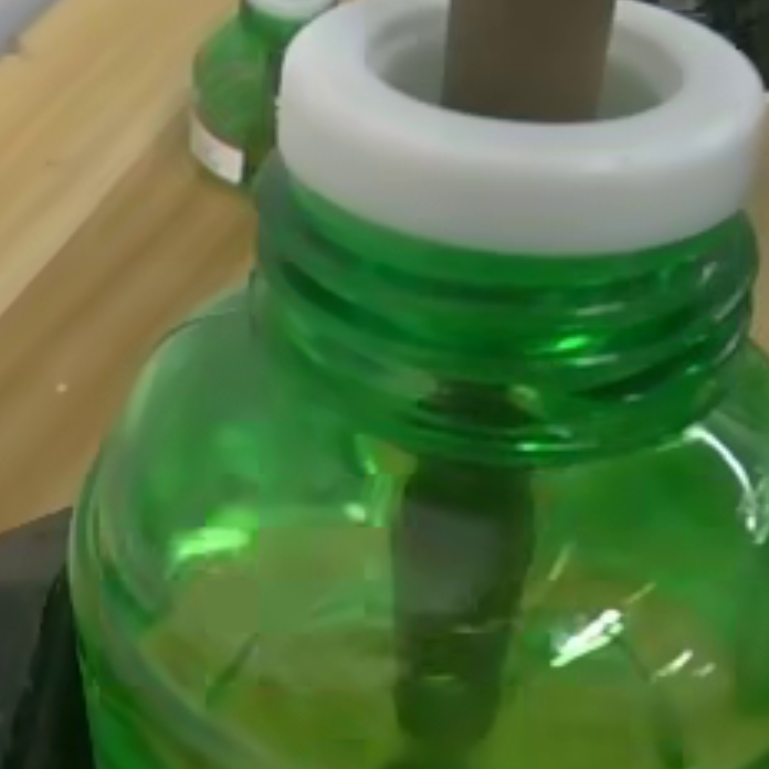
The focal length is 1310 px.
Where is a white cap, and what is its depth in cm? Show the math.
Position in the image: (648, 174)
Edge pixels: (279, 101), (758, 143)
Size in the image = sqrt((758 - 279)^2 + (143 - 101)^2) = 481 px
Physical size ≈ 2.3 cm
Depth = focal length * physical size / size in the image = 1310 * 2.3 / 481 = 6.3 cm
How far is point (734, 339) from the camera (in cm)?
6.6
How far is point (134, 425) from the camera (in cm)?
7.2
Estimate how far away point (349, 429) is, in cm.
6.4
